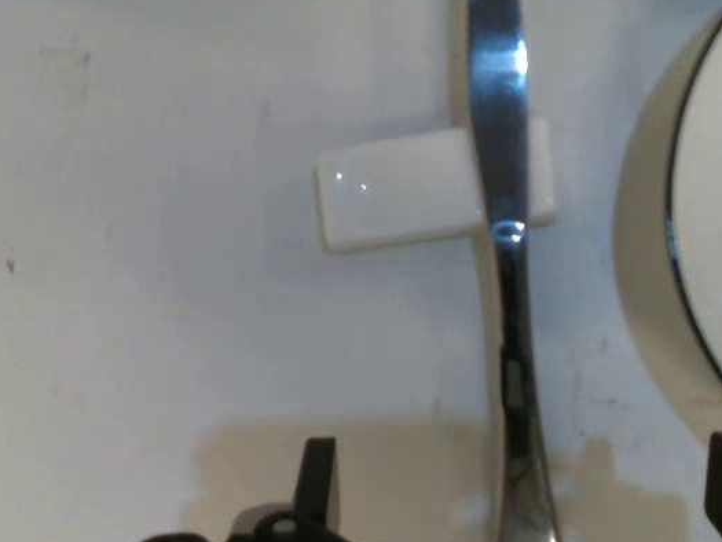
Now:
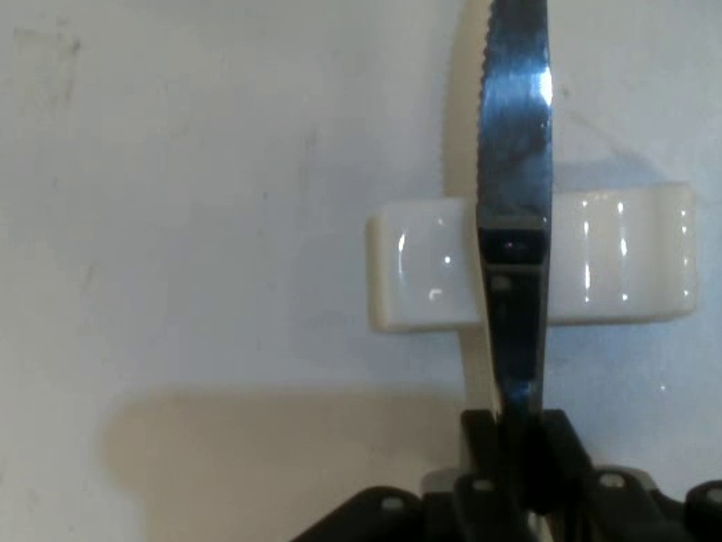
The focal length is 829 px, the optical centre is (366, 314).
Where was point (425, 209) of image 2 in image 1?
[351, 153]
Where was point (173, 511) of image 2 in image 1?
[187, 402]
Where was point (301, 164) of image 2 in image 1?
[261, 130]
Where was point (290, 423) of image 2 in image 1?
[269, 328]
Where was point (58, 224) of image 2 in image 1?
[84, 194]
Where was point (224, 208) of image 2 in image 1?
[206, 169]
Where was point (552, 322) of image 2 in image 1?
[453, 229]
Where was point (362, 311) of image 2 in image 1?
[316, 238]
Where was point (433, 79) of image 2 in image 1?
[356, 54]
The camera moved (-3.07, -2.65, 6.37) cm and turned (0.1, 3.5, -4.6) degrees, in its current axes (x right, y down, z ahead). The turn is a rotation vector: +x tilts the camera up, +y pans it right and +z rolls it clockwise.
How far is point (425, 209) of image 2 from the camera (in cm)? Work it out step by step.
Match in image 1: (351, 153)
Lens distortion: small
Without the rotation = (351, 153) rotated by (-0.1, -3.5, 4.6) degrees = (313, 151)
Disparity in x = 313 - 425 = -112 px
Pixels from centre = 313 - 366 = -53 px
Depth = (focal length · move right - pixels from centre · move ahead) / disparity = (829 · (-3.07) - (-53) · 6.37) / (-112) = (-2545.03 - (-337.61)) / (-112) = -2207.42 / (-112) = 19.7 cm
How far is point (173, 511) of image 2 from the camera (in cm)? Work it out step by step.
Match in image 1: (187, 402)
Lens distortion: small
Without the rotation = (187, 402) rotated by (-0.1, -3.5, 4.6) degrees = (127, 388)
Disparity in y = 388 - 511 = -123 px
Pixels from centre = 388 - 314 = 74 px
Depth = (focal length · move down - pixels from centre · move ahead) / disparity = (829 · (-2.65) - 74 · 6.37) / (-123) = (-2196.85 - 471.38) / (-123) = -2668.23 / (-123) = 21.7 cm
